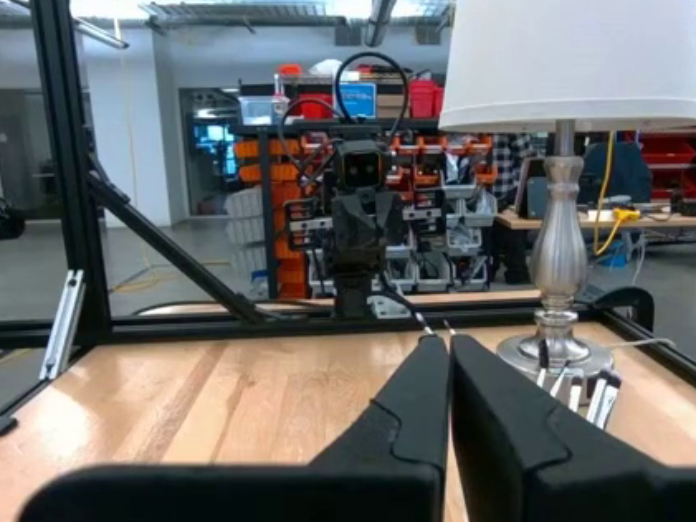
The picture puts pixel (577, 403) at a depth of 0.50 metres.
The distance separating pixel (185, 212) and pixel (668, 296) is roughly 4.42 metres.
Depth-wise, of pixel (668, 296) and pixel (238, 2), the nearer is pixel (668, 296).
Going straight from pixel (577, 403) to pixel (665, 306) covers 3.22 metres.
